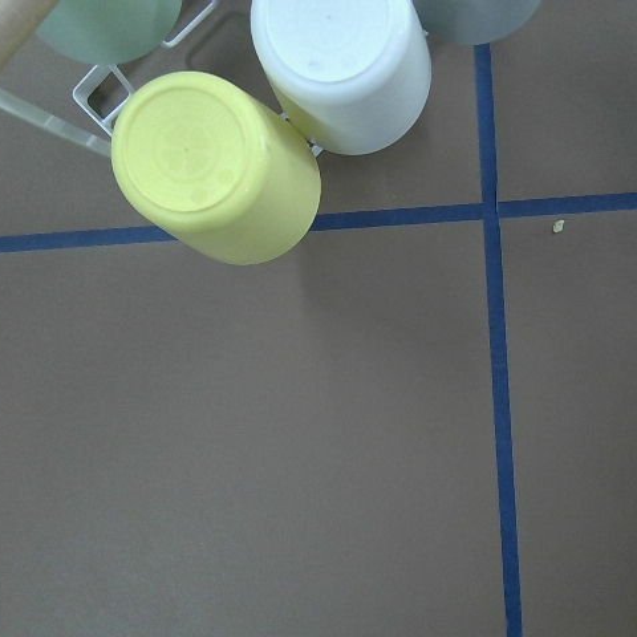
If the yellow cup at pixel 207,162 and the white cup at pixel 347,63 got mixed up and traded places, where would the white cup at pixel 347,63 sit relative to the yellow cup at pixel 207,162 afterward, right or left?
left

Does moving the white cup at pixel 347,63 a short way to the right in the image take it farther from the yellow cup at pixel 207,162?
yes

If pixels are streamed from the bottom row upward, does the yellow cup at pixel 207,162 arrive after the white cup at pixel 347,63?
no

